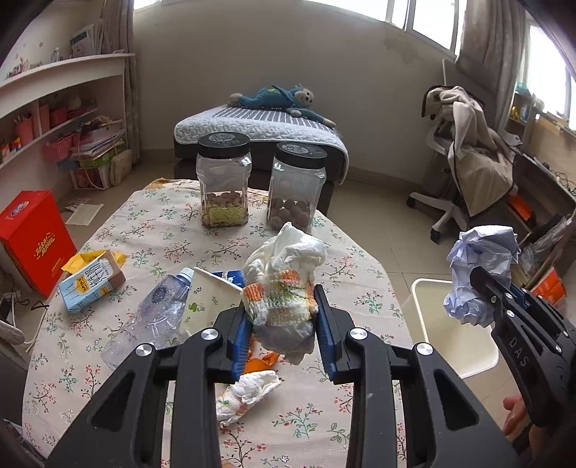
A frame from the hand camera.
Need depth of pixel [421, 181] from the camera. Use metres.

The camera is 1.32 metres from pixel [421, 181].

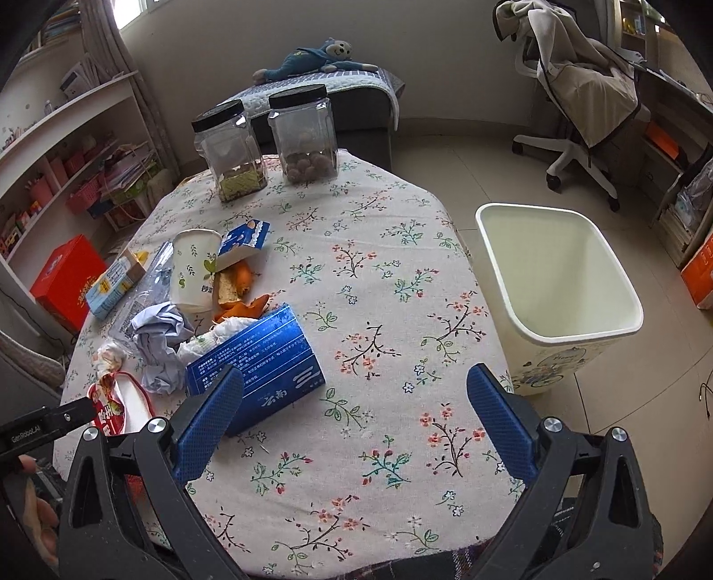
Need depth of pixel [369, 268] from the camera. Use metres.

The camera is 0.30 metres from pixel [369, 268].

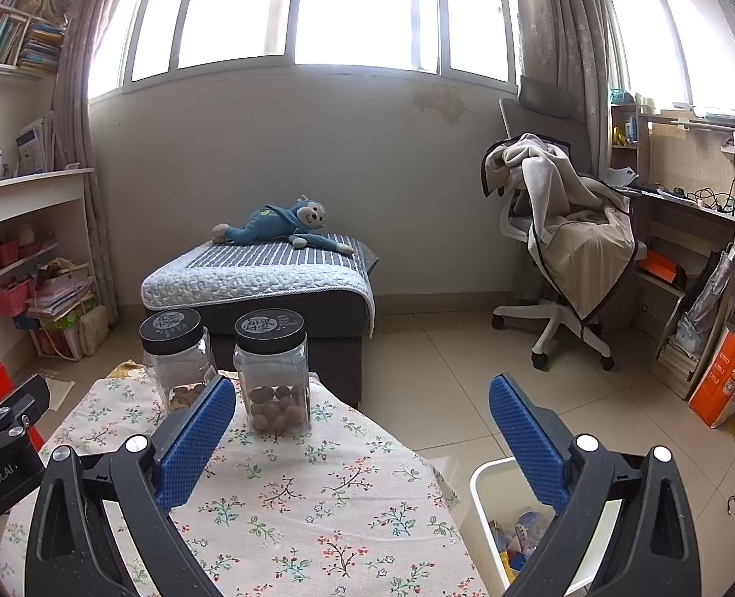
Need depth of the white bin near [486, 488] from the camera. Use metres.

The camera is 0.35 metres from the white bin near [486, 488].

